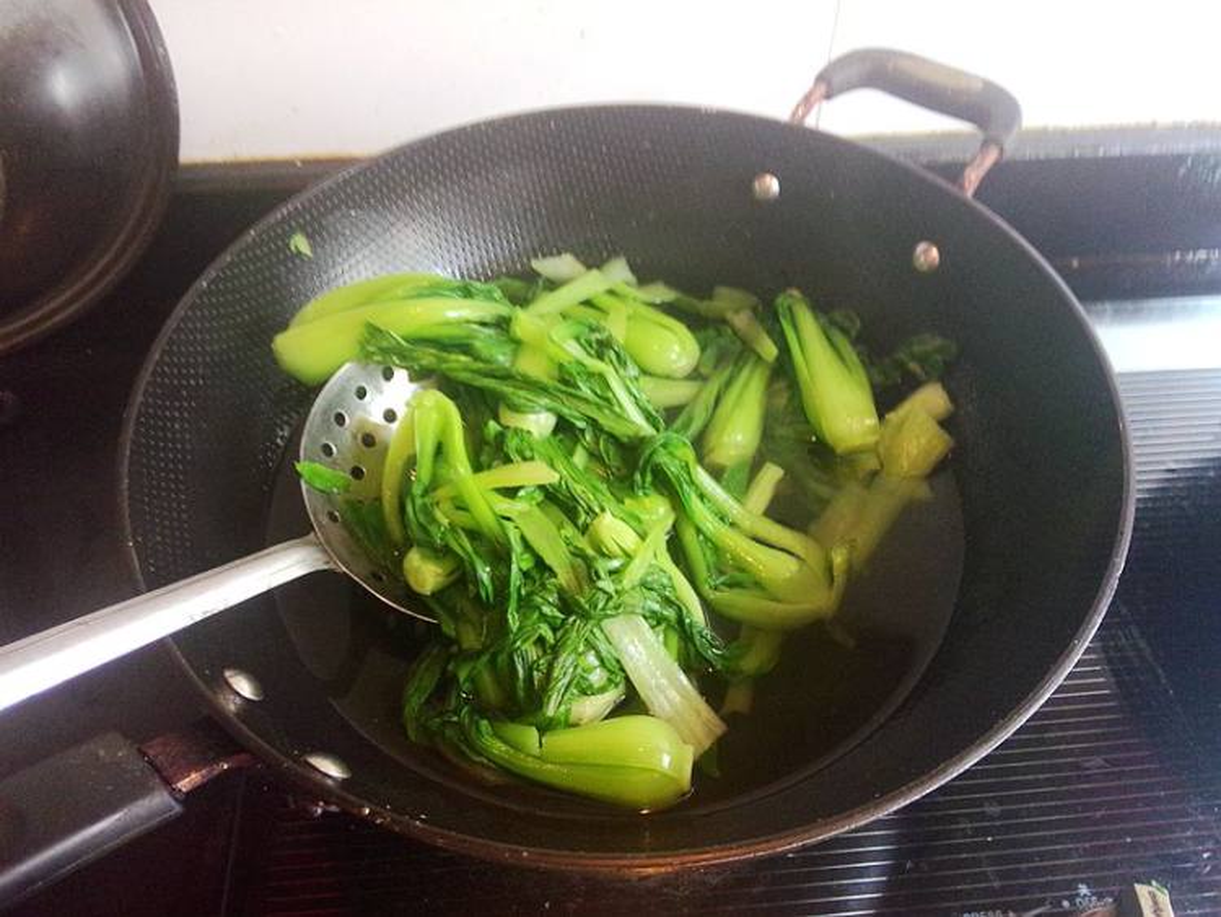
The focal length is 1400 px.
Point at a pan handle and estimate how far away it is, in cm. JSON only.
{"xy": [925, 95], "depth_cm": 52.6}
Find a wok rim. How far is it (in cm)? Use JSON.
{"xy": [687, 854], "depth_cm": 40.4}
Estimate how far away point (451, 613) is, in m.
0.50
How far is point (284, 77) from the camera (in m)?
0.56
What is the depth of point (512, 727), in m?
0.47
